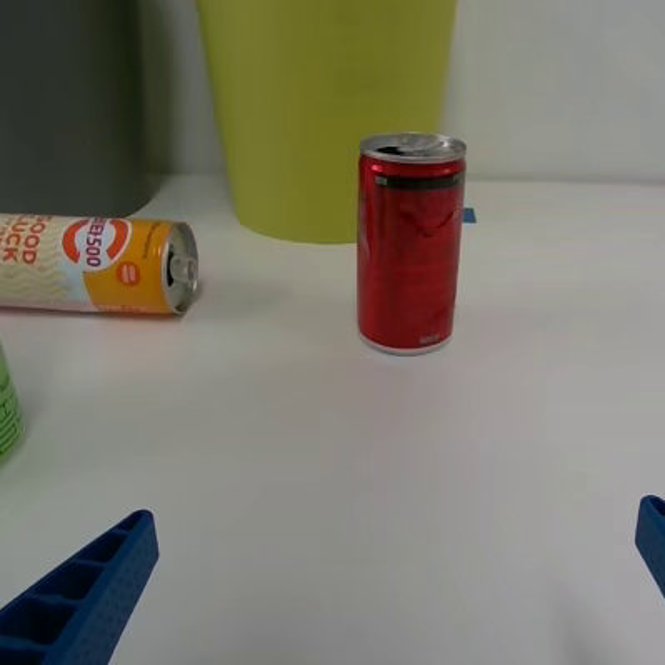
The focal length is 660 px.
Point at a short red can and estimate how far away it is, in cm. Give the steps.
Position in the image: (409, 242)
Edges: (407, 350), (413, 134)
Apparent span = √((413 - 407)² + (350 - 134)²) = 216 px
Actual span ≈ 11.1 cm
Distance from the camera = focal length × actual span / apparent span = 660 × 11.1 / 216 = 33.9 cm
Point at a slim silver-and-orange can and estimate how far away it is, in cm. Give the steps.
Position in the image: (94, 264)
Edges: (97, 311), (101, 218)
Apparent span = √((101 - 97)² + (311 - 218)²) = 93 px
Actual span ≈ 5.2 cm
Distance from the camera = focal length × actual span / apparent span = 660 × 5.2 / 93 = 36.9 cm
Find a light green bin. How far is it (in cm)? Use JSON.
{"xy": [324, 42], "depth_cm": 41.0}
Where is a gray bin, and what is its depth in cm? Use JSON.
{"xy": [67, 32], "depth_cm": 43.2}
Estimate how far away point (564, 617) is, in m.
0.21
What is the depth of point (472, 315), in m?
0.39
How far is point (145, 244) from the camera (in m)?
0.35
